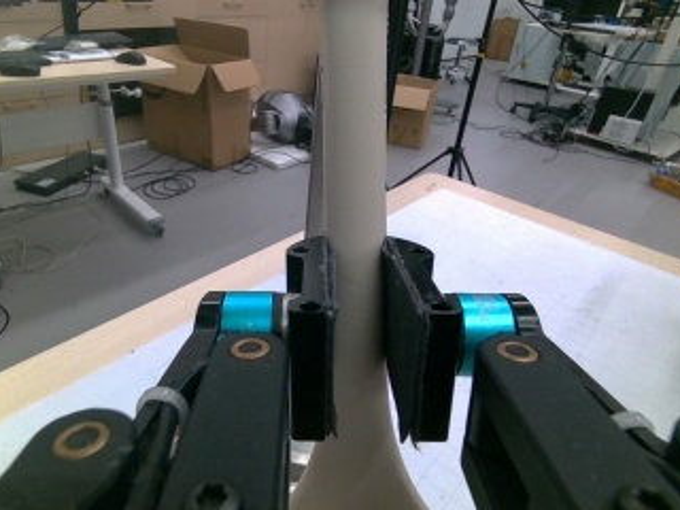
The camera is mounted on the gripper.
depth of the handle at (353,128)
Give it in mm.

95 mm

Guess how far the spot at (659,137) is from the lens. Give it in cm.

362.5 cm

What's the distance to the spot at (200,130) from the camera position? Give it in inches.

91.3 in

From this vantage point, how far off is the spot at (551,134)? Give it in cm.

358.4 cm

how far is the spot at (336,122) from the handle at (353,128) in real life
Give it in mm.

4 mm

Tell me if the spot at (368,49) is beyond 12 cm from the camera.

No

